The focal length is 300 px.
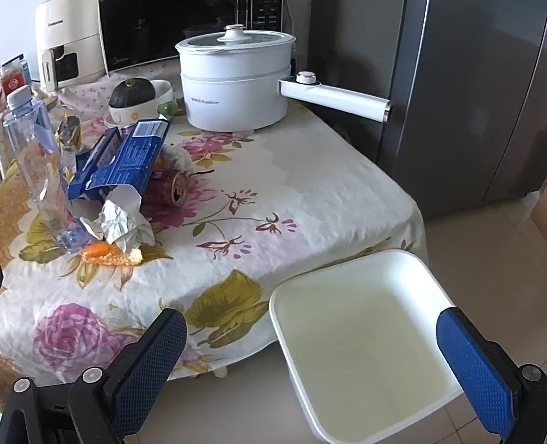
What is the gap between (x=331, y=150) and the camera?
20.05 inches

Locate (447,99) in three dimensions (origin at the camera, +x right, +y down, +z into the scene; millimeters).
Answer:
(344, -254, 496)

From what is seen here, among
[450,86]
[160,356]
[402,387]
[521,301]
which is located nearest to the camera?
[160,356]

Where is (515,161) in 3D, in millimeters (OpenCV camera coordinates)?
(735, -194, 690)

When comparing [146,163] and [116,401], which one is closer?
[116,401]

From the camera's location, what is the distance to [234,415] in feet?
1.52

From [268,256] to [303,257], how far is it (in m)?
0.04

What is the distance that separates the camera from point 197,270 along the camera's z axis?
325 millimetres

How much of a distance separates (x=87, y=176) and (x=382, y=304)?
0.48 metres

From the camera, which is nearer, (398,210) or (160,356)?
(160,356)

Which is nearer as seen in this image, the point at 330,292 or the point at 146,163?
the point at 146,163

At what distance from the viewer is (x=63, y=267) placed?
330mm

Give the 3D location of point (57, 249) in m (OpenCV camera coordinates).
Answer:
(-0.319, 0.037, 0.355)

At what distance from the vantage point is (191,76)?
48.7 cm

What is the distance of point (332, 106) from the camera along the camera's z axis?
479mm

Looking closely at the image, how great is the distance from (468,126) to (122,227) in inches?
27.49

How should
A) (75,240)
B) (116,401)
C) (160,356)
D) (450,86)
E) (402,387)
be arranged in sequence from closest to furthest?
(116,401) → (160,356) → (75,240) → (402,387) → (450,86)

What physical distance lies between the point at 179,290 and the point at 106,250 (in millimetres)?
113

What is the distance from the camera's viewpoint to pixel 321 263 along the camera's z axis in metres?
0.36

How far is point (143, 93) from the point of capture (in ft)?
1.78

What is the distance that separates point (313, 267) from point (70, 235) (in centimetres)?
32.4

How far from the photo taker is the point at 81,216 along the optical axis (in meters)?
0.33

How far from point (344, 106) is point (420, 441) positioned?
0.62 meters
